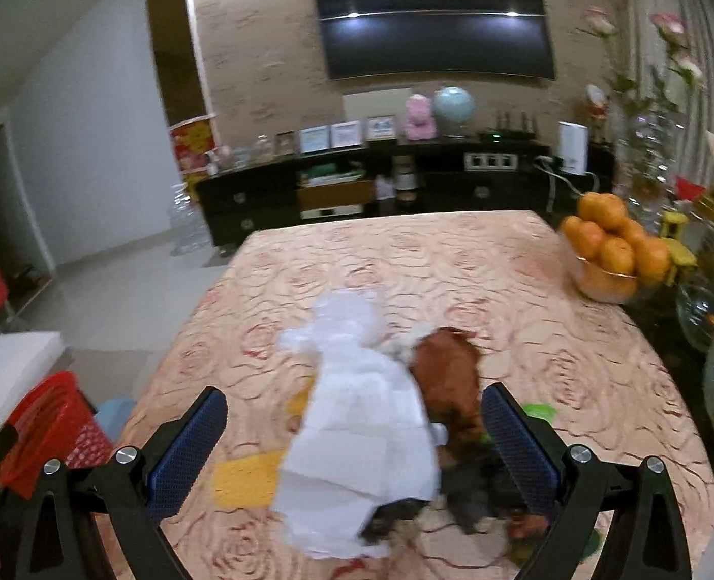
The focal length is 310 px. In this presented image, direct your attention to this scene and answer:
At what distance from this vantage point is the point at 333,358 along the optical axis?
0.799 ft

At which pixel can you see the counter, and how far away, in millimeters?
(458, 257), 482 millimeters

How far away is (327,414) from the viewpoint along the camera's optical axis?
202 mm

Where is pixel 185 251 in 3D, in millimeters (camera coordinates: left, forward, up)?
(1105, 1808, 259)

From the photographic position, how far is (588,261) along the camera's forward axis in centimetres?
31.6

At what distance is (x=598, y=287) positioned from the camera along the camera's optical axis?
31.7 centimetres

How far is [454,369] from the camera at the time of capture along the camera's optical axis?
0.227 metres

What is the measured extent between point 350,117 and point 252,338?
5.009 ft

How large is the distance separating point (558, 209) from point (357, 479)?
147.0cm

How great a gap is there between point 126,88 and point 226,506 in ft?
8.140

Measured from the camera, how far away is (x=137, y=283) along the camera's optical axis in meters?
1.558

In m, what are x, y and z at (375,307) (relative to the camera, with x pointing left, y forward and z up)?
(-0.018, 0.312, -0.018)

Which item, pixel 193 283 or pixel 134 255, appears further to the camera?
pixel 134 255

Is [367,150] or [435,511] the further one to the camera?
[367,150]

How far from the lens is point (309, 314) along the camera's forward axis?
1.345ft

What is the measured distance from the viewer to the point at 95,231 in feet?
6.687

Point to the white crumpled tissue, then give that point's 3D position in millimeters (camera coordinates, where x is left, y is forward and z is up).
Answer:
(357, 446), at (0, 178, -97)

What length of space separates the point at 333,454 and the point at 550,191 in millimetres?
1433

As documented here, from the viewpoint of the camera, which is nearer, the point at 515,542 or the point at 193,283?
the point at 515,542
